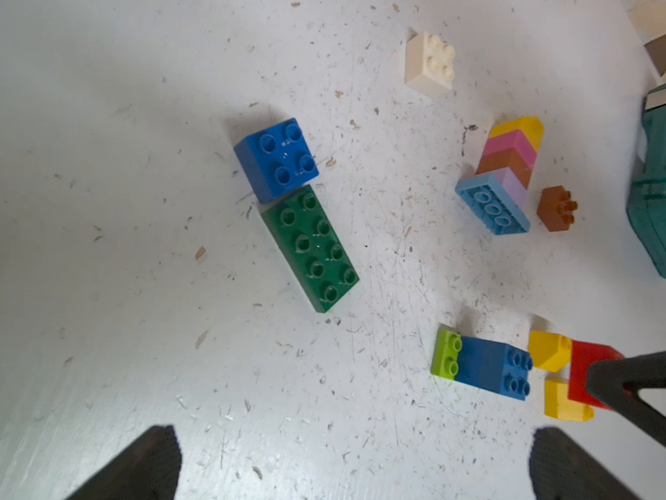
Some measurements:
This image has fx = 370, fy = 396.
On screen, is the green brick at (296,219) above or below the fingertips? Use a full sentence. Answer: The green brick at (296,219) appears above the fingertips in the photo.
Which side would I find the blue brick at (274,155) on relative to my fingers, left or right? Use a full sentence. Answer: Relative to the end effector, the blue brick at (274,155) falls on the left.
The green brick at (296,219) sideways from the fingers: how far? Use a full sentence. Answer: For the fingers to line up with the green brick at (296,219), the hand should shift 3.1 cm left.
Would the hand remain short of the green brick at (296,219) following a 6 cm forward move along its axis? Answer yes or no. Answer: Yes
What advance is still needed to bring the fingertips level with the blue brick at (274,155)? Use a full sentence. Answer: Only counting the approach direction, the blue brick at (274,155) is forward of the fingertip plane by 12.3 cm.
